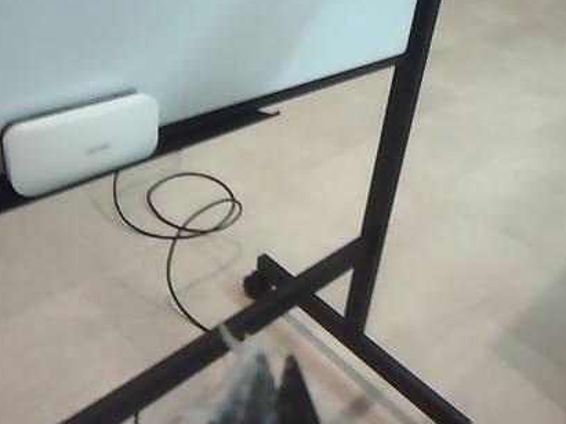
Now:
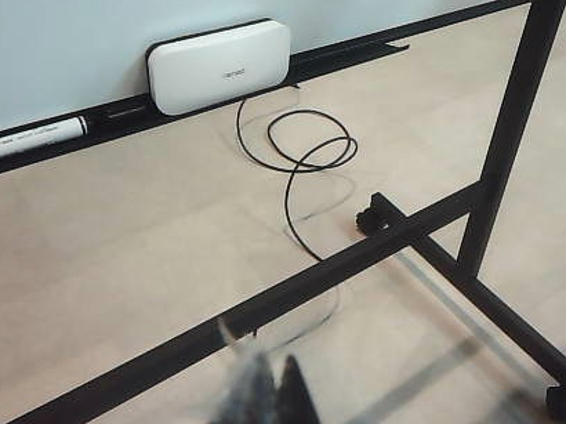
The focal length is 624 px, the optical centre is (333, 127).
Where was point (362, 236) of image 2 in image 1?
[249, 301]
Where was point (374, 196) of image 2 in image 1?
[261, 258]
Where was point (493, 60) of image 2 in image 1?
[371, 115]
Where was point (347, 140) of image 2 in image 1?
[231, 201]
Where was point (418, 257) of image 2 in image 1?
[307, 317]
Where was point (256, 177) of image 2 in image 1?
[135, 247]
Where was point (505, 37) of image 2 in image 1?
[379, 94]
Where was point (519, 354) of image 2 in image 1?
[409, 406]
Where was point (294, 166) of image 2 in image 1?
[176, 232]
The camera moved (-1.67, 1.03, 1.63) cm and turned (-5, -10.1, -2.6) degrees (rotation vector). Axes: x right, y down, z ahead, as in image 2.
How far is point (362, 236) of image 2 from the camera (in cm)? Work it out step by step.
In image 1: (249, 301)
Lens distortion: small
With the camera's turn undone = (249, 301) rotated by (5, 10.1, 2.6) degrees = (354, 241)
Disparity in x = 354 - 362 = -8 px, too small to triangulate
Estimated depth ≈ 136.6 cm
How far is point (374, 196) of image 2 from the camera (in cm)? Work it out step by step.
In image 1: (261, 258)
Lens distortion: small
With the camera's turn undone = (261, 258) rotated by (5, 10.1, 2.6) degrees = (367, 201)
Disparity in x = 367 - 374 = -7 px, too small to triangulate
Estimated depth ≈ 133.7 cm
